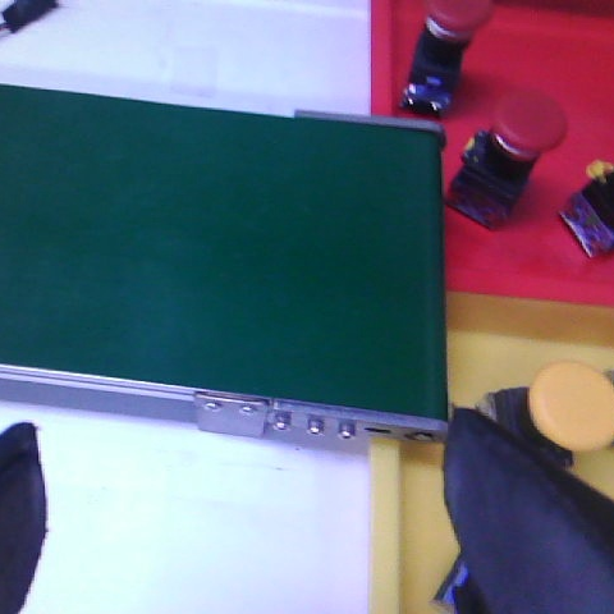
(1) Suppose the red tray located at (591, 60) gets bumped rightward in the photo. Does that move it toward the centre?
Solution: no
(2) Where, left or right, would the yellow tray located at (503, 339) be in a top-bottom flipped copy of the picture?
Solution: right
